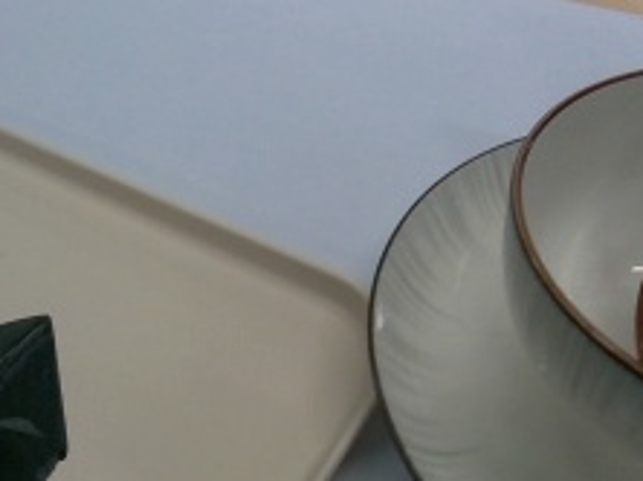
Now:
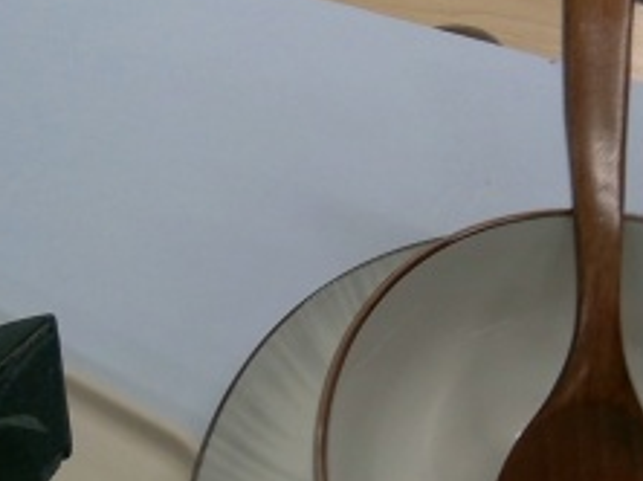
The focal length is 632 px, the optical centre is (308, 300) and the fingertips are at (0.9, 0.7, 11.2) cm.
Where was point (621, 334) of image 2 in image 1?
out of view
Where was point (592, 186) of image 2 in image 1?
out of view
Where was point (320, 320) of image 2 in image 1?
[463, 188]
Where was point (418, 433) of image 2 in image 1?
[562, 263]
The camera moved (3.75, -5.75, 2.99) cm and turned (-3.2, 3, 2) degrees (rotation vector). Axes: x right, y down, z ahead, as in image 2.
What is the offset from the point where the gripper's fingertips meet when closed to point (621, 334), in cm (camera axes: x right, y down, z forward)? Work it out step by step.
In image 1: out of view, so can't triangulate
Depth ≈ 13.3 cm
Right of the camera = (x - centre x) * depth / focal length = (621 - 308) * 13.3 / 632 = 6.6 cm
Down from the camera = (y - centre y) * depth / focal length = (334 - 300) * 13.3 / 632 = 0.7 cm
Offset = (right, down, depth) - fingertips = (6.6, 0.7, 13.3) - (0.9, 0.7, 11.2) = (5.7, 0.0, 2.1) cm
Would the fingertips close on that exact spot? no
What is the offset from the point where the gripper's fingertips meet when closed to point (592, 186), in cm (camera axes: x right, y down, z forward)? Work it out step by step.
In image 1: out of view, so can't triangulate
Depth ≈ 13.7 cm
Right of the camera = (x - centre x) * depth / focal length = (592 - 308) * 13.7 / 632 = 6.2 cm
Down from the camera = (y - centre y) * depth / focal length = (186 - 300) * 13.7 / 632 = -2.5 cm
Offset = (right, down, depth) - fingertips = (6.2, -2.5, 13.7) - (0.9, 0.7, 11.2) = (5.3, -3.2, 2.5) cm
Would the fingertips close on that exact spot? no
